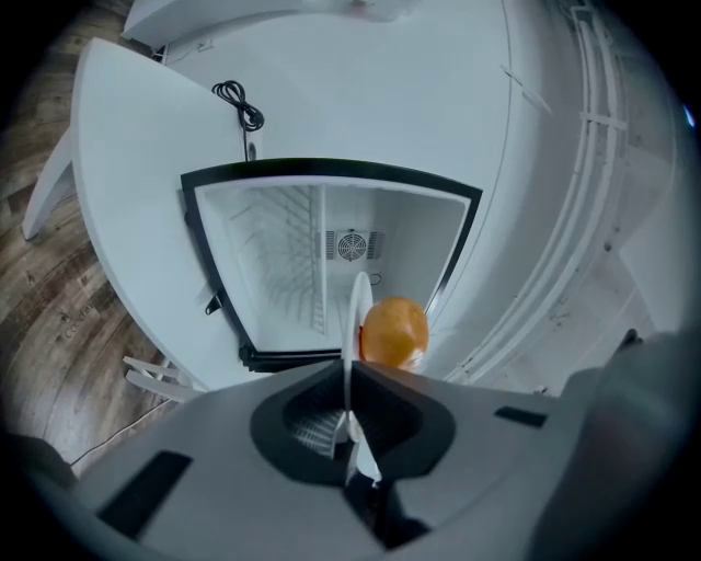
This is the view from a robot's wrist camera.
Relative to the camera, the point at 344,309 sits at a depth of 19.7 inches.
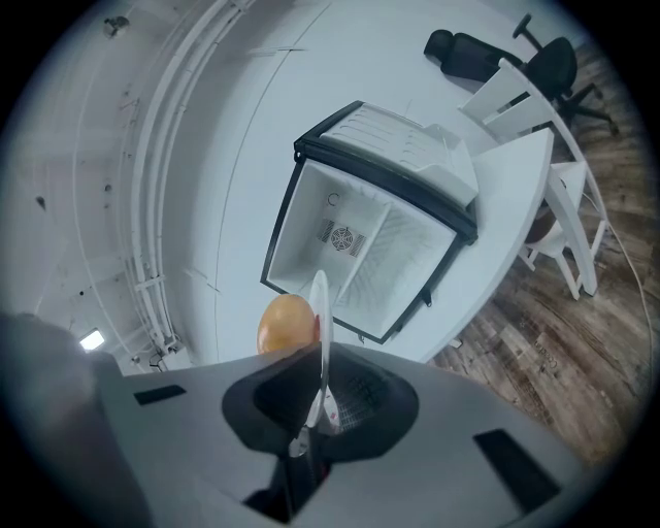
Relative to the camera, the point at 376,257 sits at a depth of 22.9 inches.
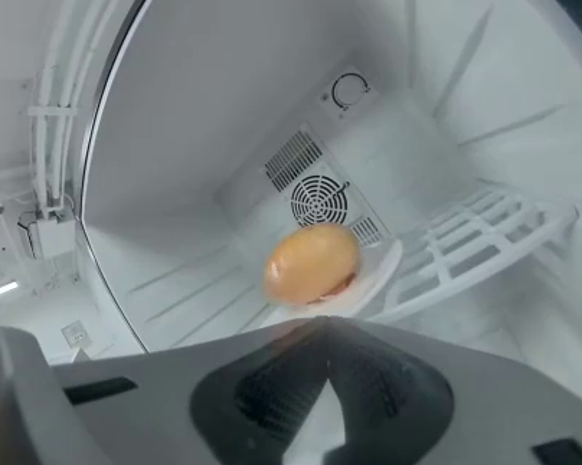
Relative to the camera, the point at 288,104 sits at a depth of 10.1 inches.
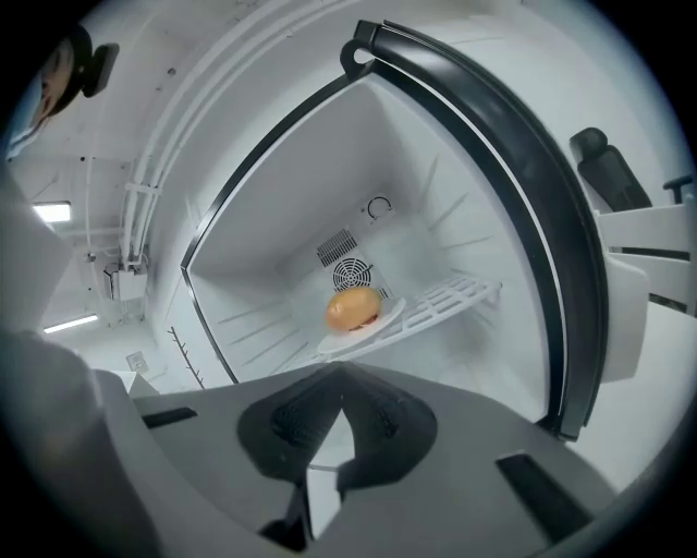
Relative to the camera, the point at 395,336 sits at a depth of 6.4 inches.
